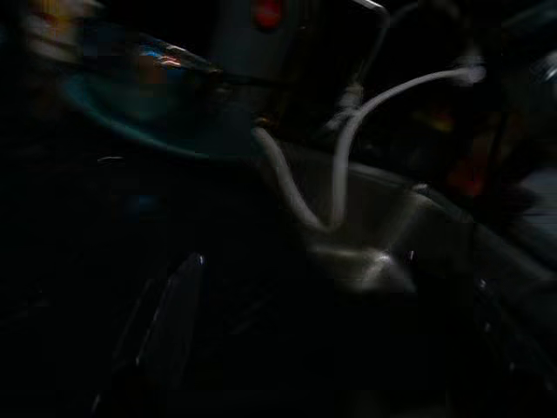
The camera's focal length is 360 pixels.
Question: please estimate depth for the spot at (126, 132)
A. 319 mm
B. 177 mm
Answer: A

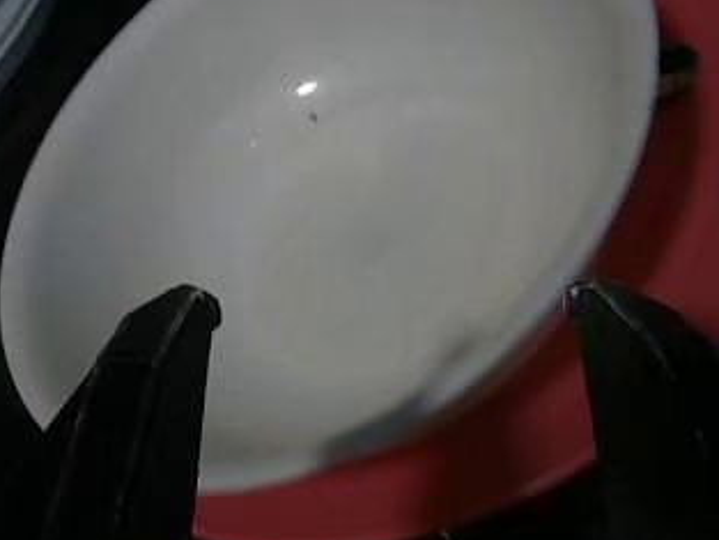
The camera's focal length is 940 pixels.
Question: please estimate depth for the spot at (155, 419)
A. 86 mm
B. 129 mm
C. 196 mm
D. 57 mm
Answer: A

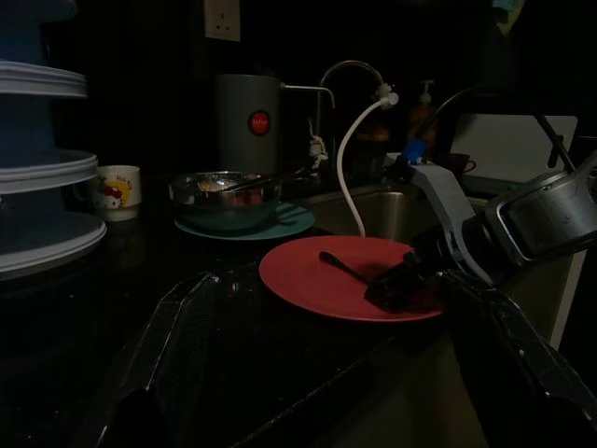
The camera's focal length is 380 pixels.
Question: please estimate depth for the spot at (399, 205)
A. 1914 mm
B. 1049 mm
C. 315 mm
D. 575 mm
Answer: B

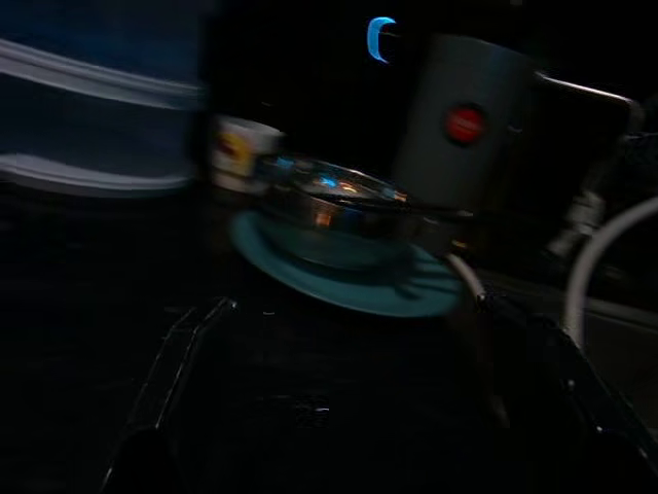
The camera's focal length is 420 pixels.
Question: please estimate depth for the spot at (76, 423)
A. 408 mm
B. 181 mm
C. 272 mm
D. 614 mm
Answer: B

